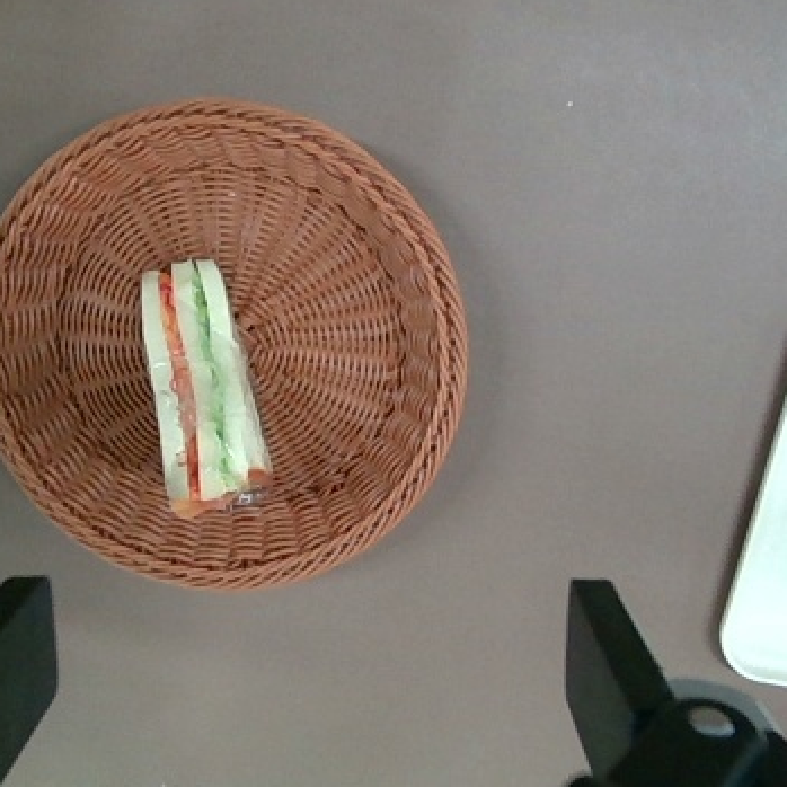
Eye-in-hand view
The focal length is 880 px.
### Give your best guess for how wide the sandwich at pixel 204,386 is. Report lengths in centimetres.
approx. 5.1 centimetres

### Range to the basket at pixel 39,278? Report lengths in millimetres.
approx. 530 millimetres

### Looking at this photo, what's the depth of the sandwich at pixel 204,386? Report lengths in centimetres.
approx. 47.9 centimetres

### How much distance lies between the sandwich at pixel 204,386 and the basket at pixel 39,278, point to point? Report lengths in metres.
approx. 0.137 metres

